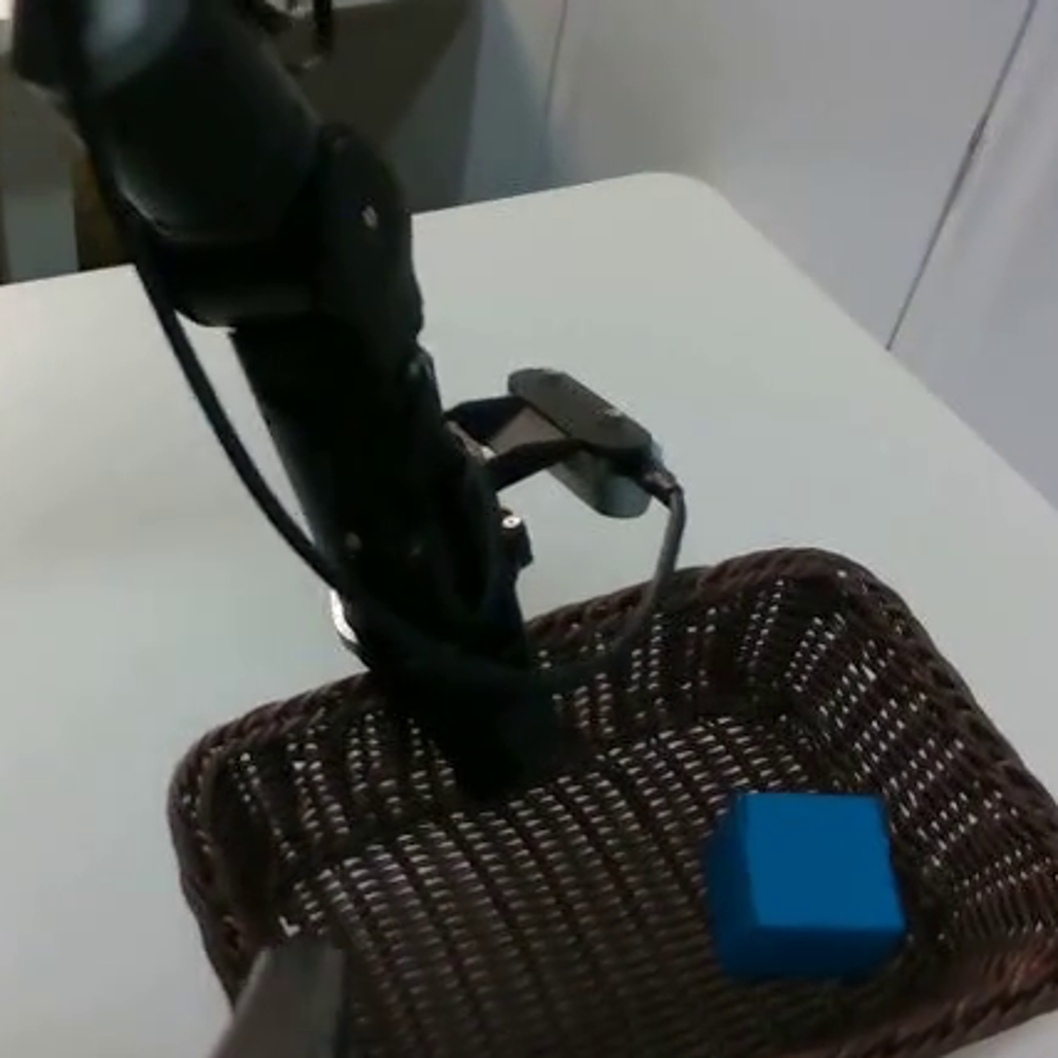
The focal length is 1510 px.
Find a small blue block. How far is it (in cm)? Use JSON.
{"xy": [806, 905], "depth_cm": 54.6}
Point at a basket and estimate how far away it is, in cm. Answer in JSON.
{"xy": [551, 1029], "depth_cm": 56.7}
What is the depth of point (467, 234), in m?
0.94
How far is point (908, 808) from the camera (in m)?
0.62
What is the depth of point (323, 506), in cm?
47.6
